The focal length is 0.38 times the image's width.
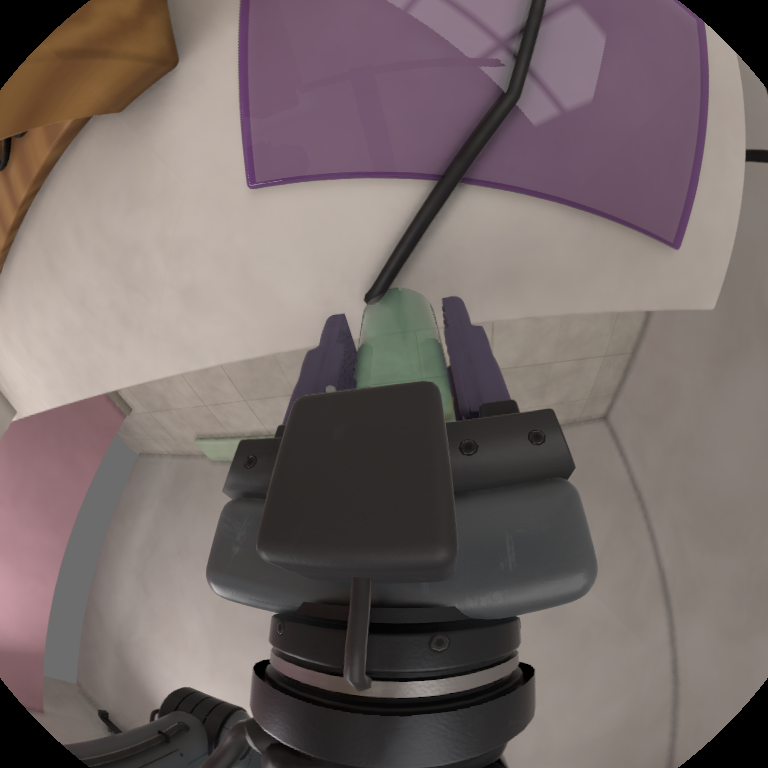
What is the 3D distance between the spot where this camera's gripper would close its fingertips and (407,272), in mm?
41

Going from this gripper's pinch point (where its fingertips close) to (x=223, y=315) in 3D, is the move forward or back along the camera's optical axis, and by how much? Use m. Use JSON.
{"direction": "forward", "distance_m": 0.037}

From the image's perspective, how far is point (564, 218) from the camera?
13.4cm

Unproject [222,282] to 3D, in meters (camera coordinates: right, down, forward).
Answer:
(-0.112, -0.071, 0.173)

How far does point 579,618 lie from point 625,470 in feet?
2.67

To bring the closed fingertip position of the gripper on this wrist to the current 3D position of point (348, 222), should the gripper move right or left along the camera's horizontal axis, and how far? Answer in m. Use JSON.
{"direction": "left", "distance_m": 0.027}

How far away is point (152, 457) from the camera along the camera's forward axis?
192.7 centimetres

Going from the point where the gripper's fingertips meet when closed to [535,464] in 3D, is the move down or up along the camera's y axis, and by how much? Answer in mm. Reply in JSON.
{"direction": "down", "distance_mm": 50}

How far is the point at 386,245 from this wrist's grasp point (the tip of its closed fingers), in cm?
5.1

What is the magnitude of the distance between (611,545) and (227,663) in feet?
6.37

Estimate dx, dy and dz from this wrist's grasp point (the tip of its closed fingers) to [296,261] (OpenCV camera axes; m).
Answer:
(-0.061, -0.045, 0.010)

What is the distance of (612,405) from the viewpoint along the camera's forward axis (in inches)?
51.96

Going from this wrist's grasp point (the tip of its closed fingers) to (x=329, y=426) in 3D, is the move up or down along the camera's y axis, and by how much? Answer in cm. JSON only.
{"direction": "down", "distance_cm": 3.9}

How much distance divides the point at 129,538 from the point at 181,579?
731 mm

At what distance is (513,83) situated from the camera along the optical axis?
0.254 feet

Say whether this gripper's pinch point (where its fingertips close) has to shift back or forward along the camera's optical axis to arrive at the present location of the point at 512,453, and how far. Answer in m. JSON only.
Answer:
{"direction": "back", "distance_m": 0.091}

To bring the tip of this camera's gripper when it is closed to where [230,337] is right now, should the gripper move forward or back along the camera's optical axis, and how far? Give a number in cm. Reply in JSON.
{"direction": "forward", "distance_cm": 5.2}

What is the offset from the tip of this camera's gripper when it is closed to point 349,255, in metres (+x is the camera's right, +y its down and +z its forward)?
(-0.028, -0.046, 0.008)

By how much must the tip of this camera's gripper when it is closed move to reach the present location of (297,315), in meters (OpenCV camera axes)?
(-0.067, -0.017, 0.038)

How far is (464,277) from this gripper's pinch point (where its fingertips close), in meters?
0.06
